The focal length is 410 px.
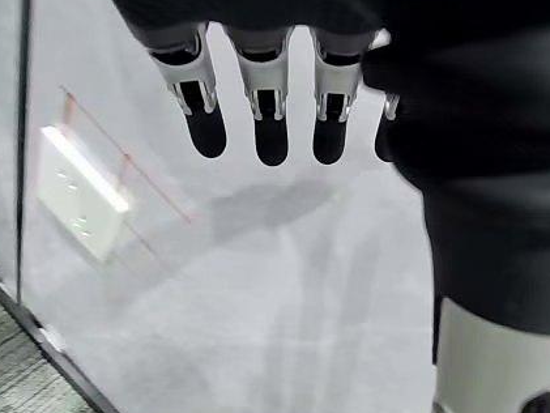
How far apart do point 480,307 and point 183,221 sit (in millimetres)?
231

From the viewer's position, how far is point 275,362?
27.2cm

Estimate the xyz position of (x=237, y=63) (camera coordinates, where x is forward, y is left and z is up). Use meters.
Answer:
(0.192, 0.016, 0.063)

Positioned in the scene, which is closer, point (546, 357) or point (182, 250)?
point (546, 357)

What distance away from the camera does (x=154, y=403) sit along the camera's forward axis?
43.7 cm

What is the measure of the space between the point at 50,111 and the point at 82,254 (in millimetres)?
128

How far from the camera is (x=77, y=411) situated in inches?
21.45

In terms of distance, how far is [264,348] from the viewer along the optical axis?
273 millimetres

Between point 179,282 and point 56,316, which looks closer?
point 179,282

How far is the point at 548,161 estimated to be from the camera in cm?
3.7

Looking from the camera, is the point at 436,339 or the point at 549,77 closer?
the point at 549,77

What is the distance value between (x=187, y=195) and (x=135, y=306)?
15.6cm

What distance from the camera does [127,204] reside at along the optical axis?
0.986 feet

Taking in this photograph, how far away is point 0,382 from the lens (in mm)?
535

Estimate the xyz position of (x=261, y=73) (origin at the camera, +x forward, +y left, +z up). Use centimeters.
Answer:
(13.7, 0.4, 4.2)

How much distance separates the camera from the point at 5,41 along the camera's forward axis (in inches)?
11.78

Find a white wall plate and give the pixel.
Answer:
(85, 192)

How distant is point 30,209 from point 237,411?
25.7cm
